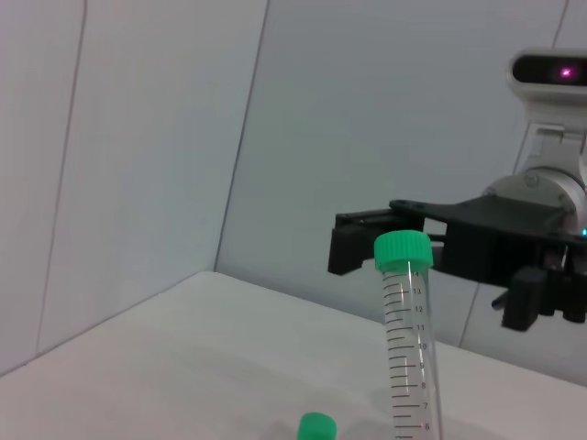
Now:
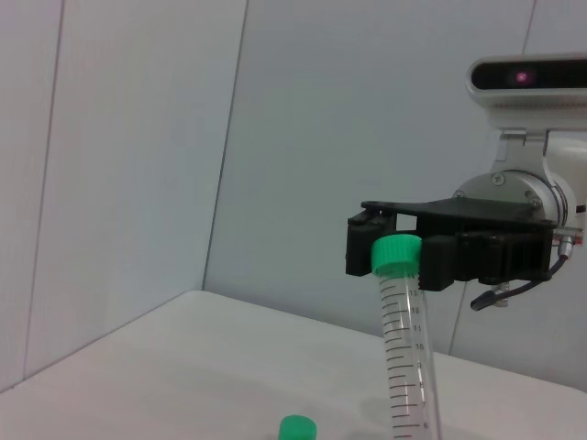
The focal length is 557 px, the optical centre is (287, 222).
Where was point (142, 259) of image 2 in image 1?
[156, 240]
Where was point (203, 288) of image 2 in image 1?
[215, 269]
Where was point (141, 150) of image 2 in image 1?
[159, 130]
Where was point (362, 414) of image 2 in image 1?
[373, 405]
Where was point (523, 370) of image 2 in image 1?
[534, 366]
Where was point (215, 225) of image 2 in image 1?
[228, 207]
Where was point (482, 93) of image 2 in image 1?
[523, 87]
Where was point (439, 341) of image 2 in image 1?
[450, 332]
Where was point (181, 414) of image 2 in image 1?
[192, 399]
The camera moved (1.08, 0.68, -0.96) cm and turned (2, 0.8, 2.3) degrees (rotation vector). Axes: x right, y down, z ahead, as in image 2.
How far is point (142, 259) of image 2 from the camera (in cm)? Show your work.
In image 1: (156, 240)
Lens distortion: small
Corrected for the turn = (156, 240) rotated by (-2, -0.8, -2.3) degrees = (149, 265)
Disparity in x = 149 - 142 = 7 px, too small to triangulate
Depth ~ 69.0 cm
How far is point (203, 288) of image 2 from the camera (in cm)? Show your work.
In image 1: (215, 269)
Lens distortion: small
Corrected for the turn = (215, 269) rotated by (-2, -0.8, -2.3) degrees = (209, 292)
Disparity in x = 209 - 203 = 6 px, too small to triangulate
Depth ~ 90.9 cm
